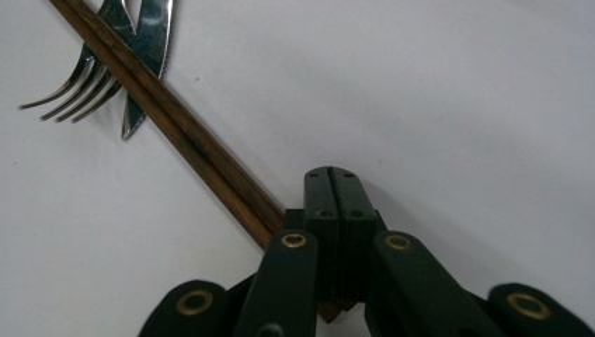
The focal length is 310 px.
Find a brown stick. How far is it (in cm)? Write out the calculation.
Location: (244, 198)
Endpoints: (156, 124), (180, 104)
Apparent size = √((180 − 156)² + (124 − 104)²) = 31 px
Real size ≈ 1.2 cm
Depth = focal length × real size ÷ apparent size = 310 × 1.2 ÷ 31 = 12.0 cm
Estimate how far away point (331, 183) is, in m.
0.092
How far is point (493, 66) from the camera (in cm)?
12.8
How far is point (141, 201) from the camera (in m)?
0.113
